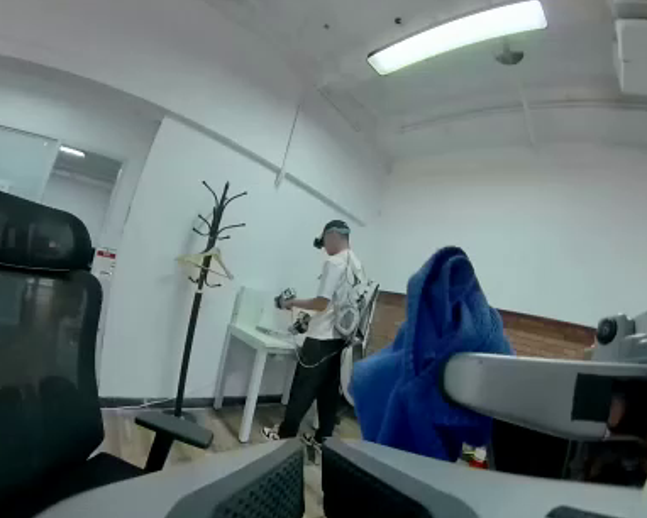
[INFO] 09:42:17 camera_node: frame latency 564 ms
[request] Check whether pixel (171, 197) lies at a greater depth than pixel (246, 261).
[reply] no
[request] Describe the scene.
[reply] A person wearing a headset stands beside a small white table in a white-walled room, holding devices in their hands. A coat rack stands near the wall, and a black office chair is on the left. A blue cloth hangs in the foreground near some grey equipment.
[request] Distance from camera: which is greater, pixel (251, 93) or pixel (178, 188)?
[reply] pixel (251, 93)
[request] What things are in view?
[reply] Person, coat rack, hanger, office chair, white table, blue cloth, ceiling light
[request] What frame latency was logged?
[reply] 564 ms
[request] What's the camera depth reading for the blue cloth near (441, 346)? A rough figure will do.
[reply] 0.1 meters
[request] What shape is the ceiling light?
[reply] A long rectangle
